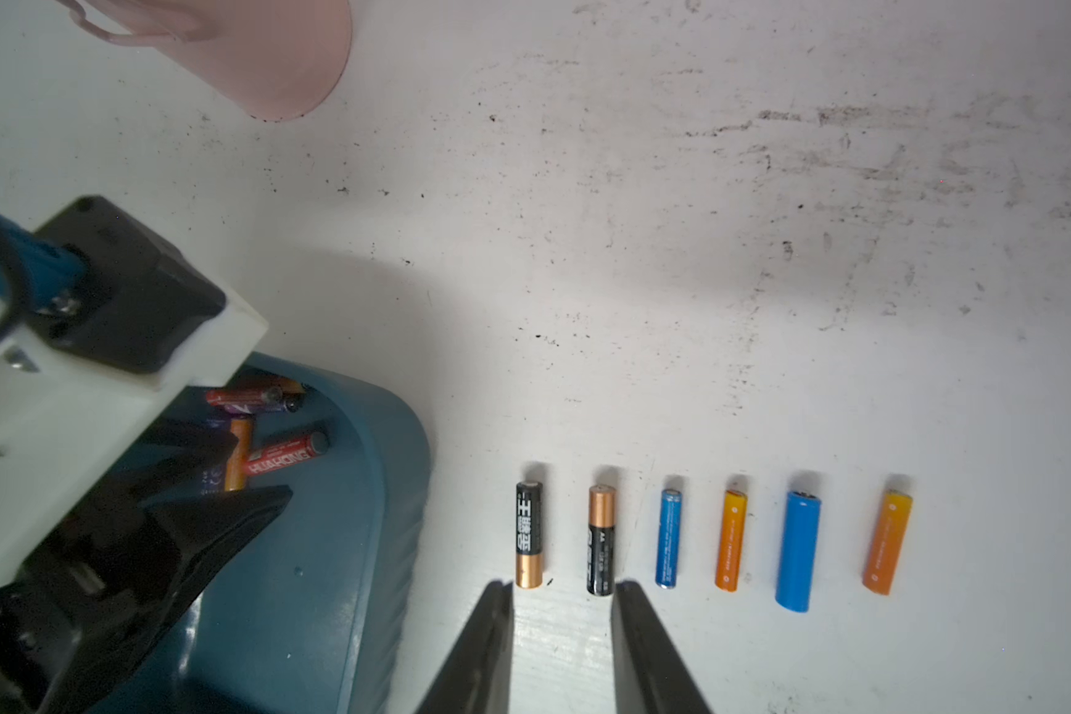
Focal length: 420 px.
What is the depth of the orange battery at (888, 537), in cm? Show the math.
Actual size ≈ 4.4 cm
Endpoints: (874, 592), (900, 491)
Apparent size = sqrt((900 - 874)^2 + (592 - 491)^2) = 104 px
Depth = focal length * actual size / apparent size = 420 * 4.4 / 104 = 17.8 cm
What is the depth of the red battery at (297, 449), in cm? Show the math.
Actual size ≈ 5.1 cm
Endpoints: (245, 466), (327, 440)
Apparent size = sqrt((327 - 245)^2 + (466 - 440)^2) = 86 px
Depth = focal length * actual size / apparent size = 420 * 5.1 / 86 = 24.9 cm
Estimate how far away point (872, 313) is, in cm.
19.7
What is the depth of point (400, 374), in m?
0.24
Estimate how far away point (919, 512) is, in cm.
19.3
